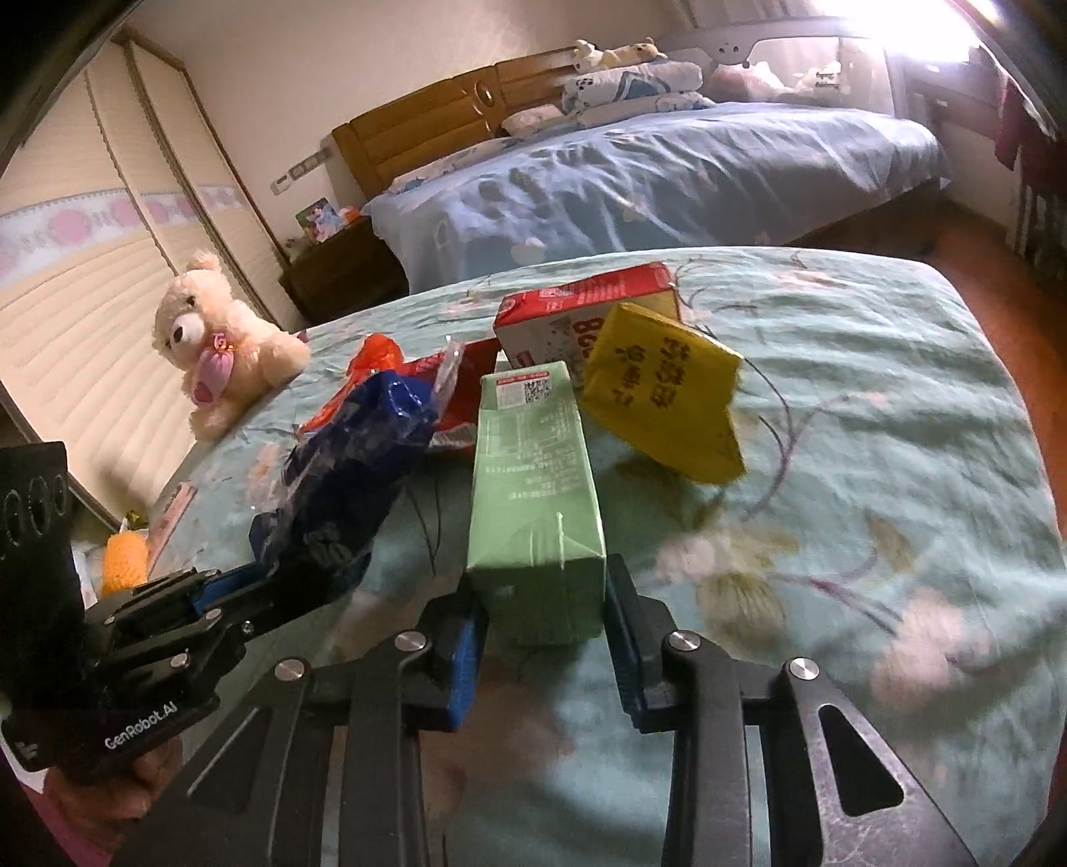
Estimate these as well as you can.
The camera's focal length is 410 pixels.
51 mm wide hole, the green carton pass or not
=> yes
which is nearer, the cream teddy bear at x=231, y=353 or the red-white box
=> the red-white box
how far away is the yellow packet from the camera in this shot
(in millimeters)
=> 128 mm
